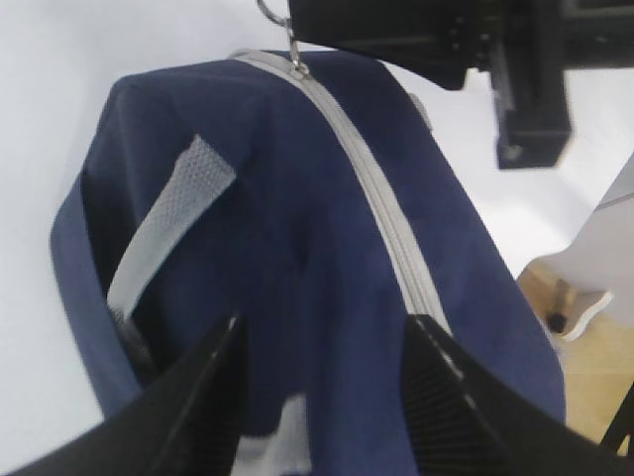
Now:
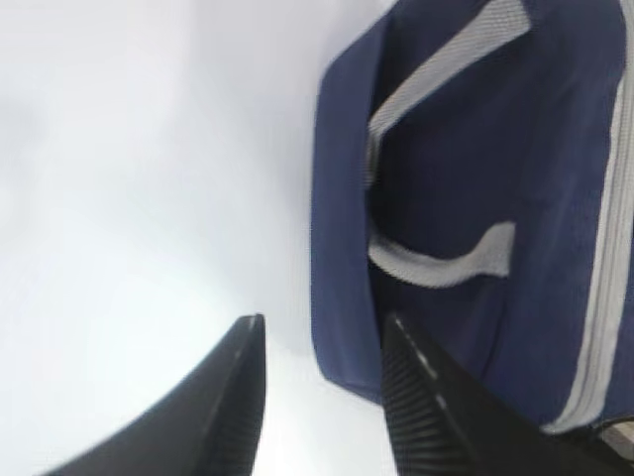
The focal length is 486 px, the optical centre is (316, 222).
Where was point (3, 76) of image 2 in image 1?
out of view
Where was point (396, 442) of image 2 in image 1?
on the gripper
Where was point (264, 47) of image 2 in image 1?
out of view
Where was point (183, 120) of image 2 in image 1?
out of view
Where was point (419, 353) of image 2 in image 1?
on the gripper
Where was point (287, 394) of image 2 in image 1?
out of view
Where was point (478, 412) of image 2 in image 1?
on the gripper
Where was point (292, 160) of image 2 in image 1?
[32, 294]
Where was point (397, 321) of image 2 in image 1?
on the gripper
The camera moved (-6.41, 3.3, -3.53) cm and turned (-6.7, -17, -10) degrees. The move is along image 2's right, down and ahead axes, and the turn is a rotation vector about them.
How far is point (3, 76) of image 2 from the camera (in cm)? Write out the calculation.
Same point in image 1: out of view, so can't triangulate
Depth by eye ≈ 37.2 cm
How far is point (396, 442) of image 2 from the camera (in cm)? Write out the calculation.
Same point in image 1: it moves with the camera, so can't triangulate
Depth by eye ≈ 10.7 cm
